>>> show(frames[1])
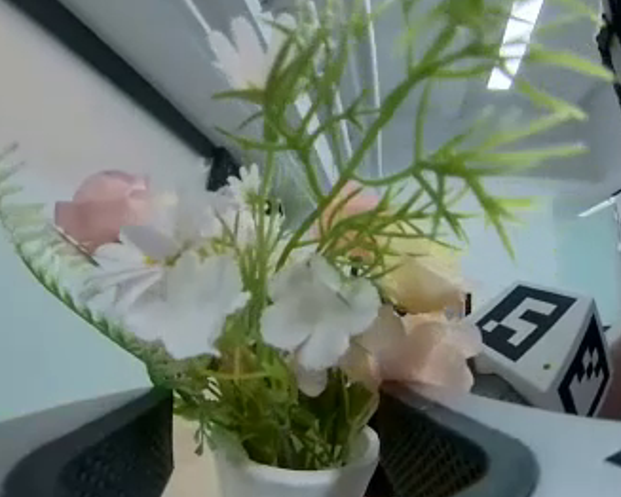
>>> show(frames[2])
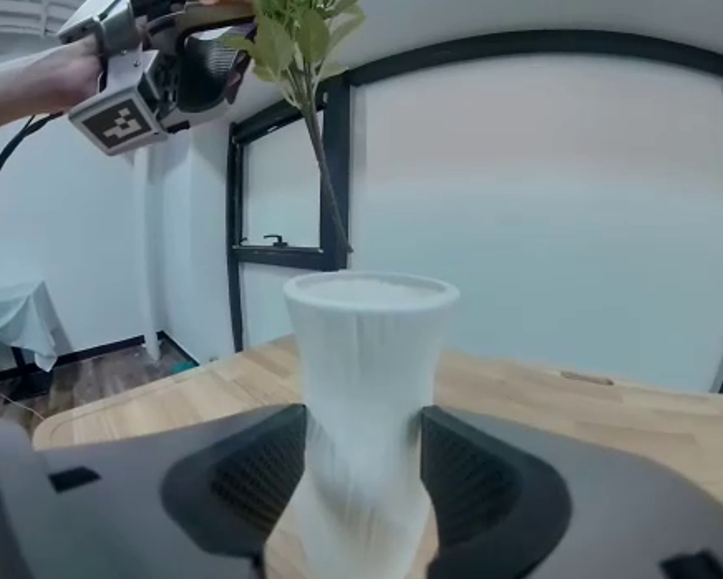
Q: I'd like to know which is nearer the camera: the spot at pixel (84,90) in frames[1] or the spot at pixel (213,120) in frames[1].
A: That would be the spot at pixel (84,90) in frames[1].
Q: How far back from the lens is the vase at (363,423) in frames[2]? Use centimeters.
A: Roughly 9.0 centimeters.
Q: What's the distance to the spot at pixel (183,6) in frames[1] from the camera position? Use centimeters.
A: Estimated at 69.4 centimeters.
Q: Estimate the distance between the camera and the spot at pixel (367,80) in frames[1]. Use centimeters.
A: Maybe 117.0 centimeters.
